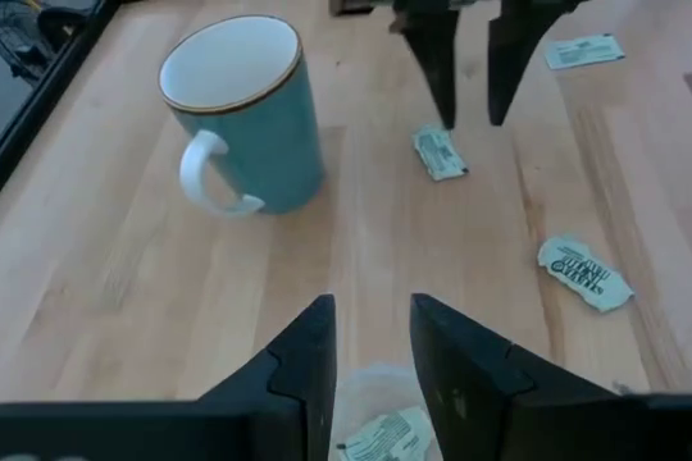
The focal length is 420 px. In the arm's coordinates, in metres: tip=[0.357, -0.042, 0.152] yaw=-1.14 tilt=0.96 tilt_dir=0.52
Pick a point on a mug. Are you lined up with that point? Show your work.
Mug: pixel (245, 117)
Spot straight below the gripper: (387, 420)
Error right in the image ≈ -0.068 m
Error up in the image ≈ 0.148 m
Image right, in the arm's axes = (cos(yaw), sin(yaw)) = (cos(-1.14), sin(-1.14)) = (0.418, -0.909)
Image up, in the arm's axes = (-sin(yaw), cos(yaw)) = (0.909, 0.418)
Move = error right × image right + error up × image up = -0.068 × (0.418, -0.909) + 0.148 × (0.909, 0.418) = (0.106, 0.124) m
New position = tip + move = (0.357, -0.042) + (0.106, 0.124) = (0.463, 0.082) m
Length of the move = √(0.106² + 0.124²) = 0.163 m
Lined up (within 0.02 m)? 0.163 ≥ 0.02, so no
